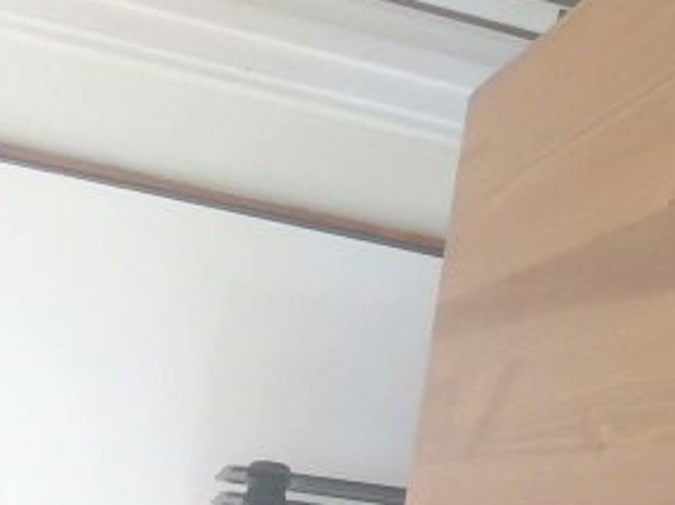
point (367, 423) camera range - 2.5 m
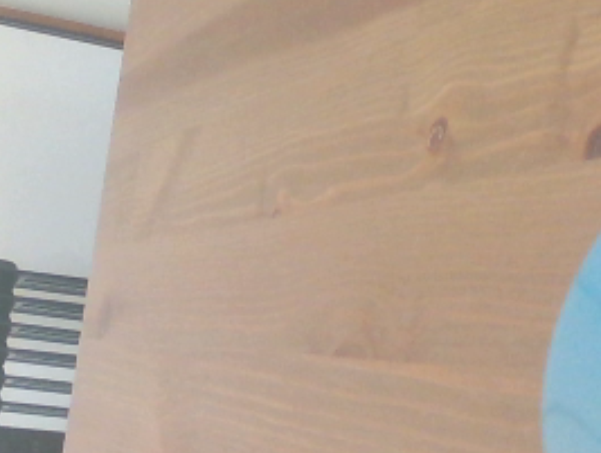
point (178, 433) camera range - 0.5 m
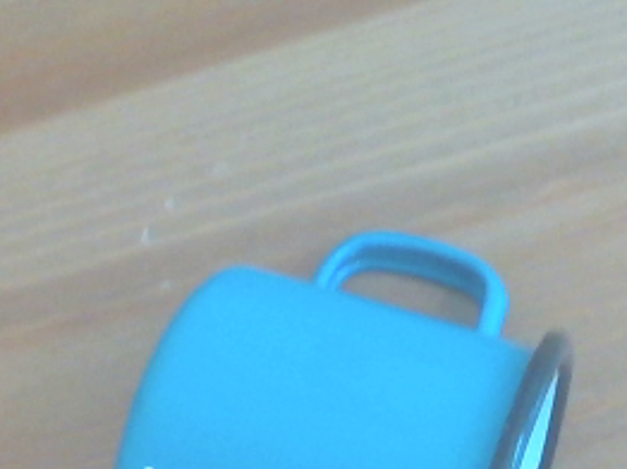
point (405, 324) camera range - 0.3 m
